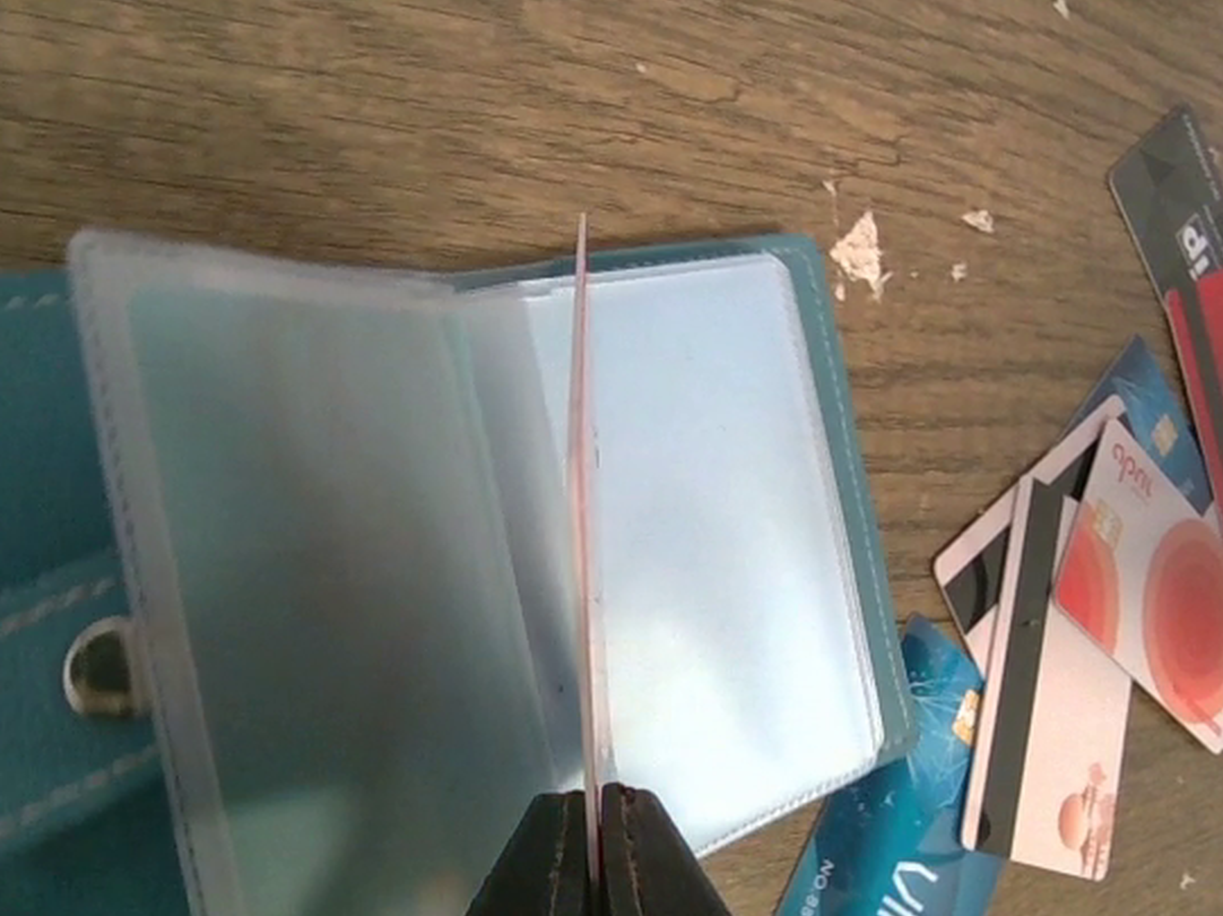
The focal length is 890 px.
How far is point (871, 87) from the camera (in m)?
0.192
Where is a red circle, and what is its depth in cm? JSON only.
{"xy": [1192, 593], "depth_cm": 23.7}
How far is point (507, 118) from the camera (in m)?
0.148
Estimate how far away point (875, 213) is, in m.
0.190
